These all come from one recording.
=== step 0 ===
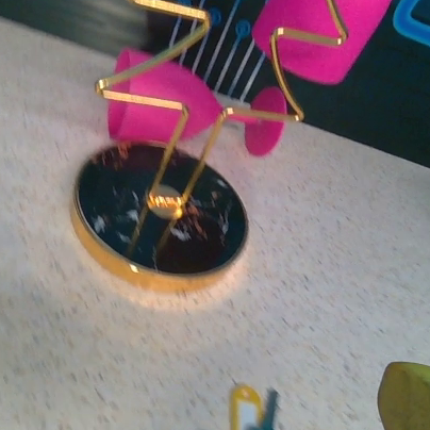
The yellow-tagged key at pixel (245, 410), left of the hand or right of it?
right

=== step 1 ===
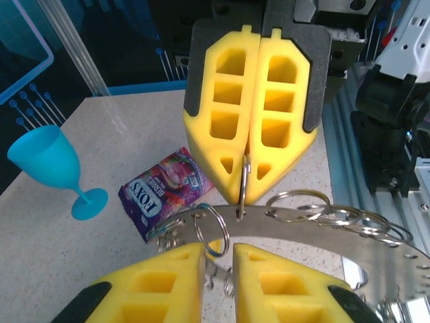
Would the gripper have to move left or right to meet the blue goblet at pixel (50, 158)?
left

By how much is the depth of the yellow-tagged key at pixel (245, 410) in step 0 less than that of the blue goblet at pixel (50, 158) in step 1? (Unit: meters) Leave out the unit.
0.104

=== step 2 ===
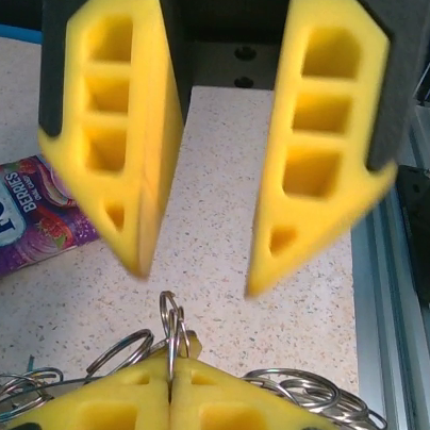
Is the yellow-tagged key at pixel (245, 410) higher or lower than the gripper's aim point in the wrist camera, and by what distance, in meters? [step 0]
down by 0.165

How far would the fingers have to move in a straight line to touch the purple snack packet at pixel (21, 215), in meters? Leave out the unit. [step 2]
0.289

